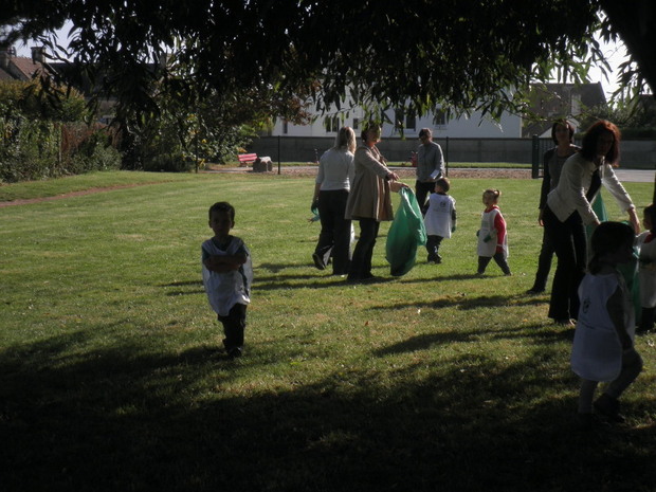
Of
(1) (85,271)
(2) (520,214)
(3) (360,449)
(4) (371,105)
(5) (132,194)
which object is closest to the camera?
(3) (360,449)

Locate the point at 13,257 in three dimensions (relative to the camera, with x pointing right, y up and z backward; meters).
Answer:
(-4.58, -0.17, -13.12)

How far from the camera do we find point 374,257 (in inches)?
500

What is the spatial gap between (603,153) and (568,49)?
1003 mm

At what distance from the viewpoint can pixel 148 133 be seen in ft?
24.2

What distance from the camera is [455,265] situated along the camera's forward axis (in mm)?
11813

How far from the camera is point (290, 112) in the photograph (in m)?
8.76

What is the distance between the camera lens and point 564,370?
241 inches

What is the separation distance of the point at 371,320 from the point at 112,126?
317 cm

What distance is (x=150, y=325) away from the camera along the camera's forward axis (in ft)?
26.5

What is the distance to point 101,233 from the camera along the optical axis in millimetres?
16232

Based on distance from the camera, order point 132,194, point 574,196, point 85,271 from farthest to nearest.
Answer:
1. point 132,194
2. point 85,271
3. point 574,196

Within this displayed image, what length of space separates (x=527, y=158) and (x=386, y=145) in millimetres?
7952

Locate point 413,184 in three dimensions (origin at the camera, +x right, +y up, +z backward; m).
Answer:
(2.83, 2.04, -29.97)

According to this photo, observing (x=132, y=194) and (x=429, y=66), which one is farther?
(x=132, y=194)

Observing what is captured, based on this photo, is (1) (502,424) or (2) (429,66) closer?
(1) (502,424)

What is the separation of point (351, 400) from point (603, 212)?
4095 millimetres

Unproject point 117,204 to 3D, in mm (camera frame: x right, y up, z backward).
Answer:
(-5320, 1045, -22841)

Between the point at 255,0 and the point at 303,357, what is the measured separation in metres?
2.57

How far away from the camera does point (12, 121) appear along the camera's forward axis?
83.7 ft

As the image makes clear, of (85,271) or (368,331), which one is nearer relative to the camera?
(368,331)

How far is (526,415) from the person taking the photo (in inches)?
205

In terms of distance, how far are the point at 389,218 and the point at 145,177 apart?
24342 mm
